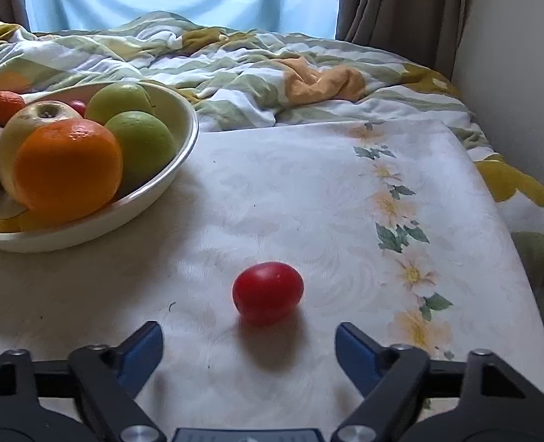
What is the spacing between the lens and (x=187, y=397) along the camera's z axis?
143mm

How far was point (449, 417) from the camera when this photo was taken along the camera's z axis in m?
0.057

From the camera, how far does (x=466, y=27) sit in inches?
38.86

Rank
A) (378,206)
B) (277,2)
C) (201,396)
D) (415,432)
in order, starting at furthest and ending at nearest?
(277,2), (378,206), (201,396), (415,432)

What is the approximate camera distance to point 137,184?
0.670ft

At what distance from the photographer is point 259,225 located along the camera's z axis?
0.221 metres

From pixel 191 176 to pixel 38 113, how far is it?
0.372 feet

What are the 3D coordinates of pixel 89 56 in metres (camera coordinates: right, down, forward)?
(-0.447, -0.420, 0.778)

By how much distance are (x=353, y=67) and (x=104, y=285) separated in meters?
0.827

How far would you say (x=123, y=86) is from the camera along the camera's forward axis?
23.5 cm

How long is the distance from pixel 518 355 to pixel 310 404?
4.66 inches

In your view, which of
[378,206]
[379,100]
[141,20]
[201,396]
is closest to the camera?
[201,396]

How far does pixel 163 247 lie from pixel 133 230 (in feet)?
0.077

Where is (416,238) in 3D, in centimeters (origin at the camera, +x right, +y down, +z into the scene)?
(9.2, 1.0, 22.4)

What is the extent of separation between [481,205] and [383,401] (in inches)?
8.79

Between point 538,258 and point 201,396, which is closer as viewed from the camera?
point 201,396

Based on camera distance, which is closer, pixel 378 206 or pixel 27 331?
pixel 27 331

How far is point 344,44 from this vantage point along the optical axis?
1077 millimetres

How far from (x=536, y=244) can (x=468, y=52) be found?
2.951 ft

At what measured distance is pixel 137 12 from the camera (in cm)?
124.4

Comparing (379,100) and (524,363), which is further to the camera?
(379,100)

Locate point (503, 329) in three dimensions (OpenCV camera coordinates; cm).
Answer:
(13.1, 5.8, 17.1)

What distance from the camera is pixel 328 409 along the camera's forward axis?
0.144 m
